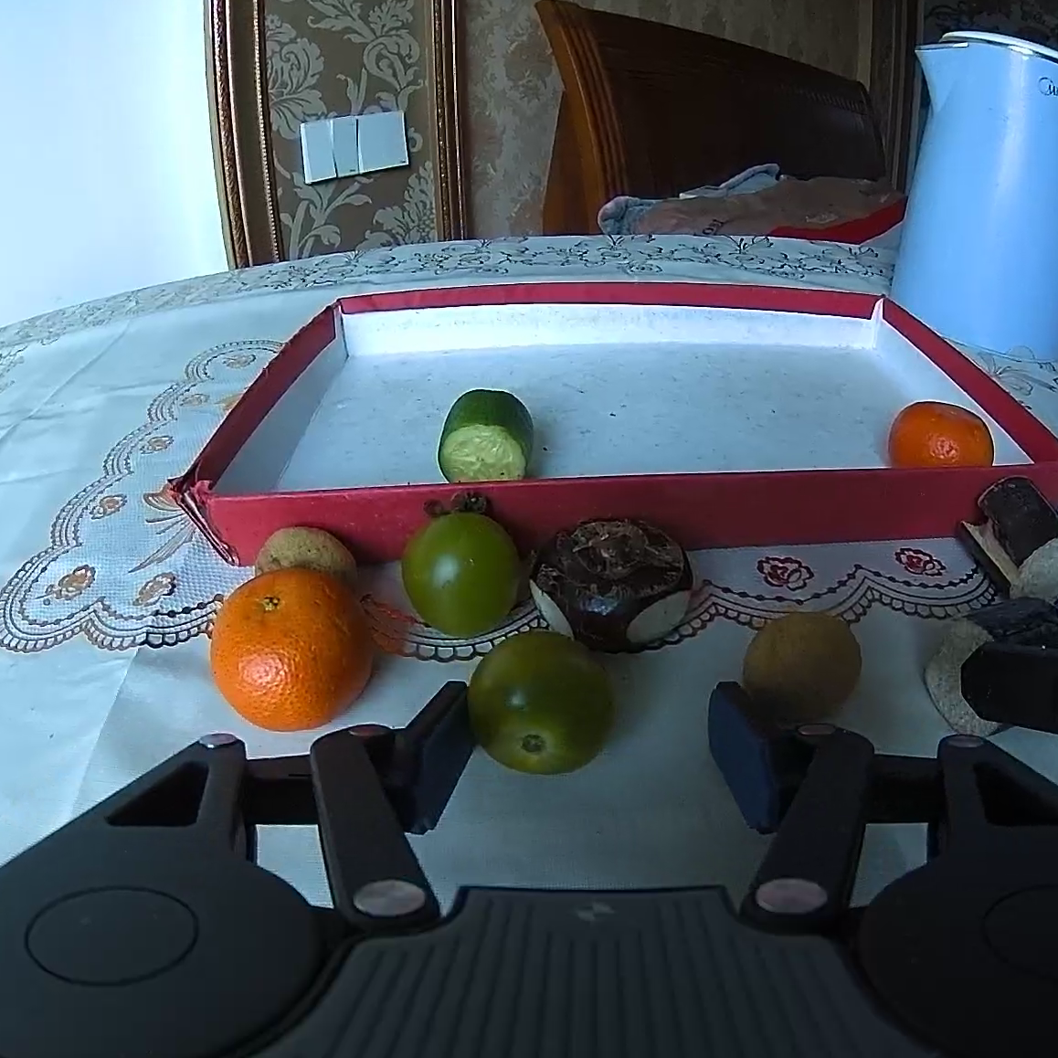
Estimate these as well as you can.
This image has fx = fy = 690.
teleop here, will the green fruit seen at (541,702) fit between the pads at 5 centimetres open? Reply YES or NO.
YES
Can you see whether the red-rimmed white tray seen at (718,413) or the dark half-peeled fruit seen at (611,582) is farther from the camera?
the red-rimmed white tray
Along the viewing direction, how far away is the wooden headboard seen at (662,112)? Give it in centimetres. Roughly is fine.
approx. 121 centimetres
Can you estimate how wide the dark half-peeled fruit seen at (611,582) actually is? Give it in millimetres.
approx. 45 millimetres
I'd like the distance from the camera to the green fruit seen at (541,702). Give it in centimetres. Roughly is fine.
approx. 14 centimetres
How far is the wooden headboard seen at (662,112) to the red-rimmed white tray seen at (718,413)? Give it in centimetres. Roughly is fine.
approx. 122 centimetres
